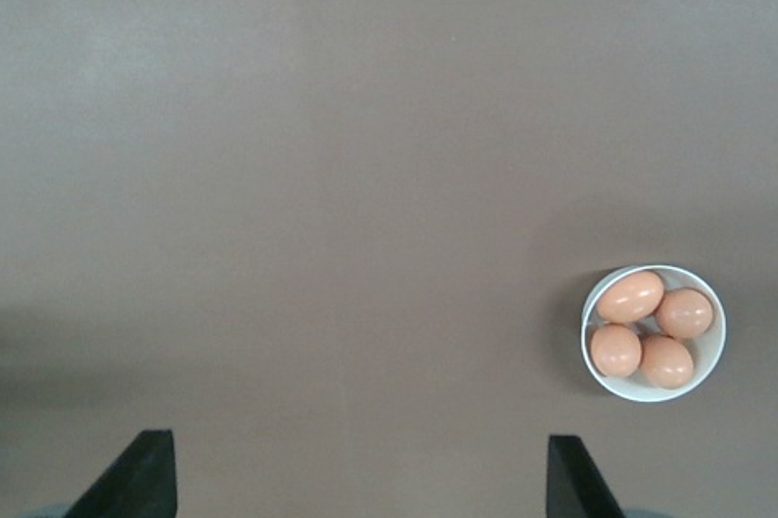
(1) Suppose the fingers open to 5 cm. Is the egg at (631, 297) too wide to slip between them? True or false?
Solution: False.
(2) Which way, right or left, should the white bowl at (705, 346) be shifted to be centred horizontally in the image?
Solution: Left.
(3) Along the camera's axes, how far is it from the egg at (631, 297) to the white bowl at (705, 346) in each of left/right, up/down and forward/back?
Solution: Right by 6.8 cm, then down by 4.4 cm, then forward by 1.2 cm.
